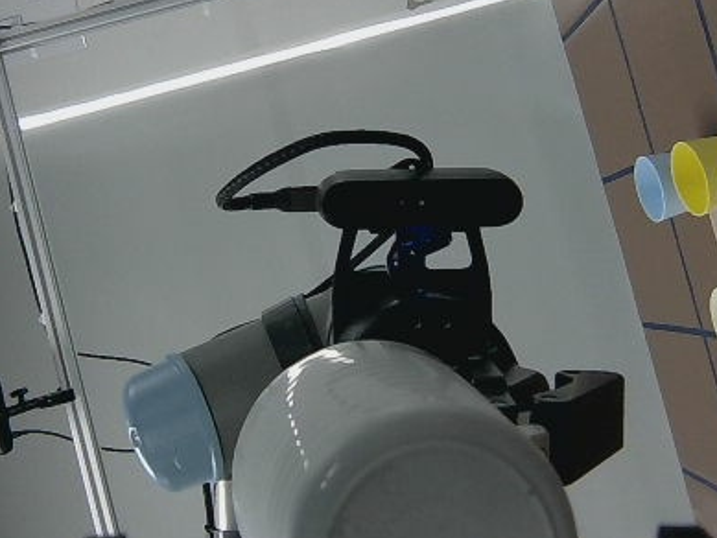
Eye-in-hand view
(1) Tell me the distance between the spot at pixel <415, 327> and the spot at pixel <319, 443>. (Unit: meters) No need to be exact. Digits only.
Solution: 0.15
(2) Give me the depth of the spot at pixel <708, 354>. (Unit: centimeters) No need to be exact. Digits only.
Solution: 115
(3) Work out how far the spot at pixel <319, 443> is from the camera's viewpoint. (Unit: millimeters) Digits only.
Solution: 212
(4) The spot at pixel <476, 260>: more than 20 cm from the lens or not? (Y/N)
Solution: Y
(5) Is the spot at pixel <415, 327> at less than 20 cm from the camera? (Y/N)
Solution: N
